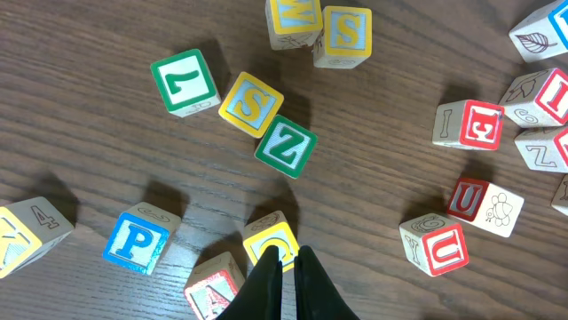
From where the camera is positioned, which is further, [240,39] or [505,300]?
[505,300]

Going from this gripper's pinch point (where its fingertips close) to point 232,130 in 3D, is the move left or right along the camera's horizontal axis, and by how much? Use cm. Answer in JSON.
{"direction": "left", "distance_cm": 3.7}

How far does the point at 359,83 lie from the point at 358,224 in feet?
0.341

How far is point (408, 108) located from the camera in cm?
21.5

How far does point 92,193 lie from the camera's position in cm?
19.1

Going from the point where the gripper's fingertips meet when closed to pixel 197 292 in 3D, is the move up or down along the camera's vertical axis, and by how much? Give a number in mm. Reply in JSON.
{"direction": "down", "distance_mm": 46}

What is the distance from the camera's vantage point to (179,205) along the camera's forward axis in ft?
0.651

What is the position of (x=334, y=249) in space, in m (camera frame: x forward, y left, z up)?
(0.214, -0.035, -0.066)

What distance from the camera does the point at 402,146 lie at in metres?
0.216

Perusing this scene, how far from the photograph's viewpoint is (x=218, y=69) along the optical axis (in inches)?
7.76

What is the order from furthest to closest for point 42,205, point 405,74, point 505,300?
1. point 505,300
2. point 405,74
3. point 42,205

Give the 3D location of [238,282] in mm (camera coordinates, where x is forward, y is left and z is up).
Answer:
(186, 31, -79)

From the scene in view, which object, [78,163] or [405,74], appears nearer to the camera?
[78,163]

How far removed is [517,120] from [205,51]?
0.787 feet

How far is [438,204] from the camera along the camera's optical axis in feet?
0.730

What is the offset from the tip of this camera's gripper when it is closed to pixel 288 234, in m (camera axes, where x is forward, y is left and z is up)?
(0.083, -0.002, -0.012)

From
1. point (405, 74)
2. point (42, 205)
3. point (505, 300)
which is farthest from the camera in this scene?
point (505, 300)

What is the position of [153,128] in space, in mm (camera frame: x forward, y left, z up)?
(194, 89, 21)

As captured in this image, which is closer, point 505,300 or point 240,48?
point 240,48

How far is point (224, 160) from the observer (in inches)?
7.89

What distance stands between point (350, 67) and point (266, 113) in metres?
0.074

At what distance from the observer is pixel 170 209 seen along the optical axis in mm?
197

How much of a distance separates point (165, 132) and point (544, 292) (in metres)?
0.328

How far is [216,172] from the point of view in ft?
0.657

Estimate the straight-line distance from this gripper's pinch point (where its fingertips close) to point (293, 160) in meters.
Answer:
0.087
